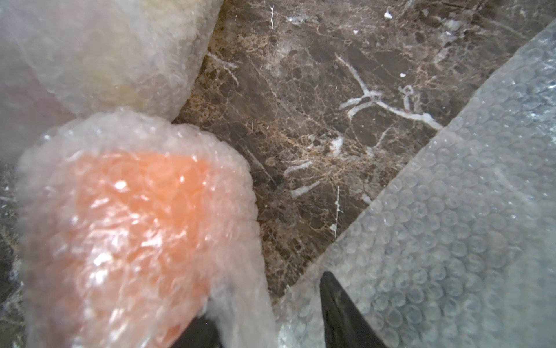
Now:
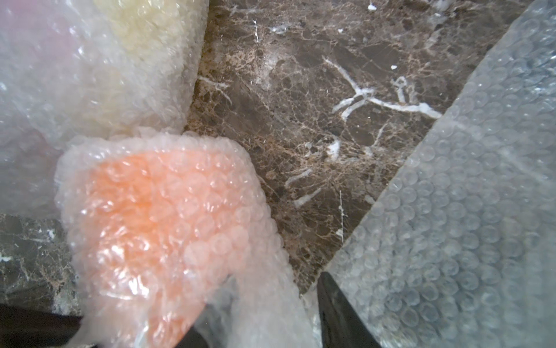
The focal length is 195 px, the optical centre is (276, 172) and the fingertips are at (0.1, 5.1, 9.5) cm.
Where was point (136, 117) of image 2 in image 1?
[142, 74]
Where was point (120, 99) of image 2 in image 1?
[127, 52]
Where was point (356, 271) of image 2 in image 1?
[347, 267]
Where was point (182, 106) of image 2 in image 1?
[188, 76]
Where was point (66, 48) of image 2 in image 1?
out of view
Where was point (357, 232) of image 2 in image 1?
[353, 227]
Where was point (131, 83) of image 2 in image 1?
[141, 39]
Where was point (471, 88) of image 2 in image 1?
[475, 103]
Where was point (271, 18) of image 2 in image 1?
[288, 8]
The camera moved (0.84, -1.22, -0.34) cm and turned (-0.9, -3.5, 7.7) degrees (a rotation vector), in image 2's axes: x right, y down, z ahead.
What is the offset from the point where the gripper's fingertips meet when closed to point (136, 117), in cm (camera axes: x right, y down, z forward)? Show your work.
Same point in image 1: (142, 74)
Lens distortion: small, but non-square pixels can throw off triangulation
Depth by eye: about 12.2 cm
Right of the camera: about -8.8 cm
Down from the camera: about -3.2 cm
Offset = (right, down, depth) - fingertips = (-8.8, -3.2, 12.2) - (0.1, 5.1, 9.5) = (-8.9, -8.3, 2.7) cm
Would closing now pinch that exact spot? no
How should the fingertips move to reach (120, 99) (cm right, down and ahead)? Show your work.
Same point in image 1: (127, 52)
Lens distortion: small, but non-square pixels can throw off triangulation
Depth by eye: about 11.5 cm
Right of the camera: about -9.2 cm
Down from the camera: about -4.0 cm
Offset = (right, down, depth) - fingertips = (-9.2, -4.0, 11.5) - (0.1, 5.1, 9.5) = (-9.3, -9.1, 2.0) cm
Would closing now pinch that exact spot? no
